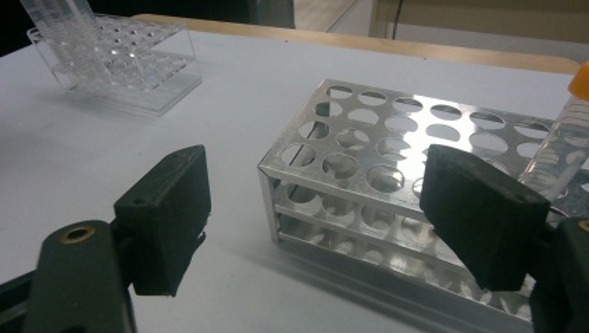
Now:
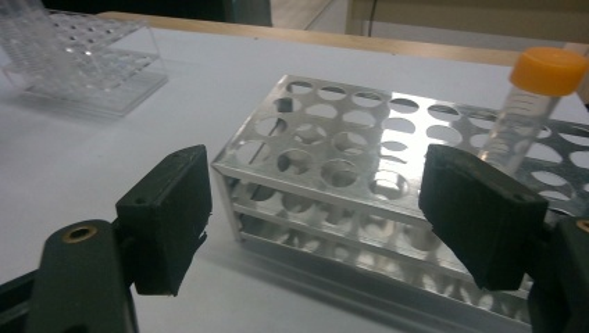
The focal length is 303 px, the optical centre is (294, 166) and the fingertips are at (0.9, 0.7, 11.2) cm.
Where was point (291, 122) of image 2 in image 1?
[333, 126]
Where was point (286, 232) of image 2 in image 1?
[320, 232]
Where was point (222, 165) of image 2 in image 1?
[268, 167]
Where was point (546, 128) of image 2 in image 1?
out of view
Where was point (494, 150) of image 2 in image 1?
[543, 160]
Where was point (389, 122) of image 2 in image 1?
[432, 129]
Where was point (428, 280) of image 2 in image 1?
[464, 287]
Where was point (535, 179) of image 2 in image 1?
[585, 191]
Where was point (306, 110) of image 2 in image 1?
[347, 114]
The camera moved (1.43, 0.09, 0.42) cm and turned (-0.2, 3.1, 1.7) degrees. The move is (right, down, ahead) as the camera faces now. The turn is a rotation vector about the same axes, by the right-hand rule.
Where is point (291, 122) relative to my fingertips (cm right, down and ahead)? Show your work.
In image 1: (333, 126)
Lens distortion: small
Without the rotation = (333, 126) rotated by (0.2, -3.1, -1.7) degrees = (315, 124)
Parallax in x = 315 - 291 = 24 px
Pixels from centre = 315 - 294 = 21 px
Depth = (focal length × move right - pixels from centre × move ahead) / parallax = (303 × 1.43 - 21 × 0.42) / 24 = (433.29 - 8.82) / 24 = 424.47 / 24 = 17.7 cm
Right of the camera = (x - centre x) × depth / focal length = (291 - 294) × 17.7 / 303 = -0.2 cm
Down from the camera = (y - centre y) × depth / focal length = (122 - 166) × 17.7 / 303 = -2.6 cm
Offset = (right, down, depth) - fingertips = (-0.2, -2.6, 17.7) - (0.9, 0.7, 11.2) = (-1.1, -3.3, 6.5) cm
Is that point where the fingertips would close? no
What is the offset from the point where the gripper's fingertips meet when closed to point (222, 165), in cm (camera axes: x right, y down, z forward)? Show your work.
In image 1: (268, 167)
Lens distortion: small
Without the rotation = (268, 167) rotated by (0.2, -3.1, -1.7) degrees = (251, 167)
Parallax in x = 251 - 222 = 29 px
Pixels from centre = 251 - 294 = -43 px
Depth = (focal length × move right - pixels from centre × move ahead) / parallax = (303 × 1.43 - (-43) × 0.42) / 29 = (433.29 - (-18.06)) / 29 = 451.35 / 29 = 15.6 cm
Right of the camera = (x - centre x) × depth / focal length = (222 - 294) × 15.6 / 303 = -3.7 cm
Down from the camera = (y - centre y) × depth / focal length = (165 - 166) × 15.6 / 303 = -0.1 cm
Offset = (right, down, depth) - fingertips = (-3.7, -0.1, 15.6) - (0.9, 0.7, 11.2) = (-4.6, -0.8, 4.4) cm
Is that point where the fingertips would close? no
